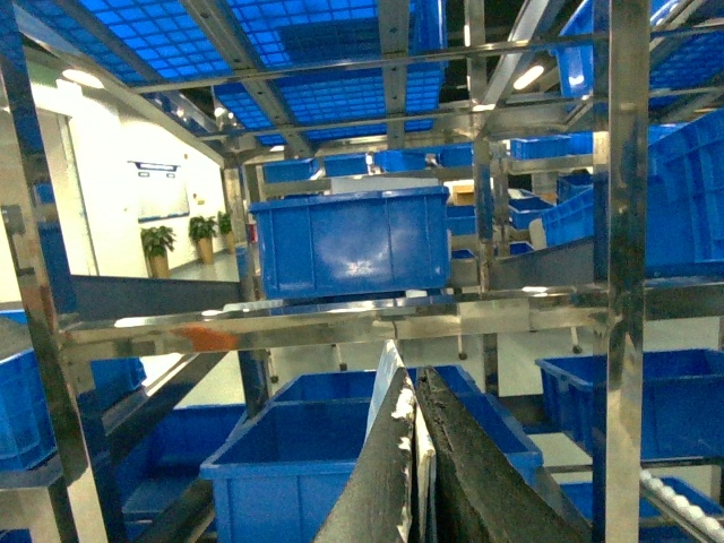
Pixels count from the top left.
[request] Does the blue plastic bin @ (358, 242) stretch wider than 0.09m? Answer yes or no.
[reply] yes
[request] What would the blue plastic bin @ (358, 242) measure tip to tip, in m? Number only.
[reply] 0.33
